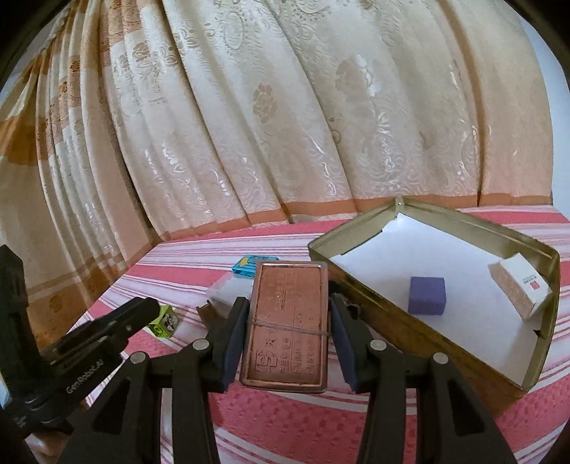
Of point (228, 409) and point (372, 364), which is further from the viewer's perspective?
point (228, 409)

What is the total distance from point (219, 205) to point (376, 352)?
0.501 metres

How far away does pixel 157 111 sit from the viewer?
1.334ft

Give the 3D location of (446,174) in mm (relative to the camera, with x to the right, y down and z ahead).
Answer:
(301, -136, 318)

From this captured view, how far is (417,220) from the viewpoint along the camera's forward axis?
0.316m

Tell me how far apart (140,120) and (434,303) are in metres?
0.713

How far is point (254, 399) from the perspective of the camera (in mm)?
163

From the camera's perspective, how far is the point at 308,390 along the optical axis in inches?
3.35

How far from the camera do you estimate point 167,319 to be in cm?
26.3

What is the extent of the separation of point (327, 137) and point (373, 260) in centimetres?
22.8

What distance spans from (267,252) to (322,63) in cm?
36.8

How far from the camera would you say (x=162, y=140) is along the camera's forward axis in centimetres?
45.2

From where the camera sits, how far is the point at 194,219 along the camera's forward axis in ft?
1.874

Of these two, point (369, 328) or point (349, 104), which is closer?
point (369, 328)

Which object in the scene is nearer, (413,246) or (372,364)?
(372,364)

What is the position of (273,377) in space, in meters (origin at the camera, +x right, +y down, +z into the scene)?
(-0.007, 0.061, 0.089)

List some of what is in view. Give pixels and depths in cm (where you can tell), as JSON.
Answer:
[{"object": "small white carton", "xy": [521, 288]}, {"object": "purple cube", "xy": [426, 295], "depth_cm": 17.8}, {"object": "copper-coloured flat tin", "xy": [289, 321], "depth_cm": 10.6}, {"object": "open gold tin box", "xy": [374, 314], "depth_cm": 18.3}]

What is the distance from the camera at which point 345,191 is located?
0.404 metres
